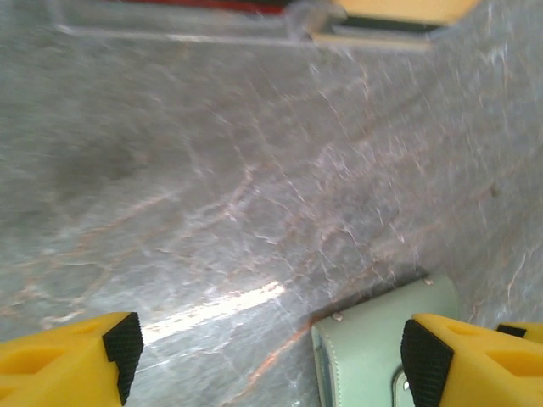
How far away does the surface at 528,170 sit from the point where this was shot?
[a] 643 mm
[b] 422 mm
[c] 277 mm
c
How long would a straight line from the surface at 225,161 to the surface at 21,281 be?
[a] 95 mm
[b] 59 mm
a
Identify whichever of the surface at 147,381 and the surface at 83,134 lies farther from the camera.
[a] the surface at 147,381
[b] the surface at 83,134
a
Depth of the surface at 21,281 from the viewer?
[a] 37 mm
[b] 127 mm
[c] 69 mm
b
Estimate the distance that separates the surface at 39,178 and the surface at 528,170.
[a] 189 mm
[b] 341 mm
[c] 105 mm
b
I'd like the distance from the camera to the surface at 225,161.
[a] 158 mm
[b] 87 mm
a
